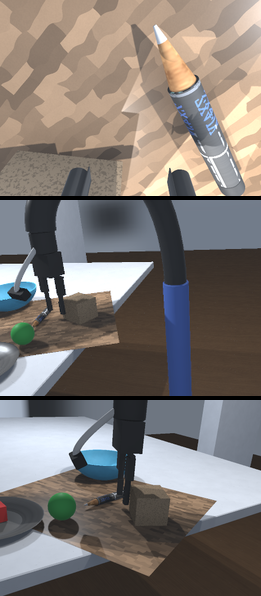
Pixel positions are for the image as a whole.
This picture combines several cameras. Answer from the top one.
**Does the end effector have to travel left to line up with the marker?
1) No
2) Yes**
1

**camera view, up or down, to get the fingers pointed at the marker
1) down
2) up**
2

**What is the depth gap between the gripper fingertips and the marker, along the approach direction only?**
8 millimeters

